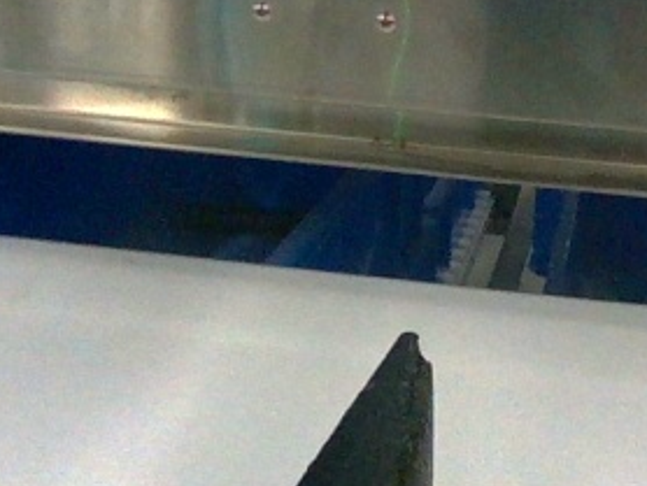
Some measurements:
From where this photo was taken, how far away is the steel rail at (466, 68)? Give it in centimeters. 39.6 centimeters
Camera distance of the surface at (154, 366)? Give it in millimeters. 465 millimeters
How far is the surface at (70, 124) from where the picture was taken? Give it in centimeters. 49.0 centimeters
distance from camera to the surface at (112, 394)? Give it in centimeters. 45.3 centimeters
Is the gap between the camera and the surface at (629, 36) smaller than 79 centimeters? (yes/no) yes
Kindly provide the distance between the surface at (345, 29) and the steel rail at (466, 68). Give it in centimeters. 5.6 centimeters
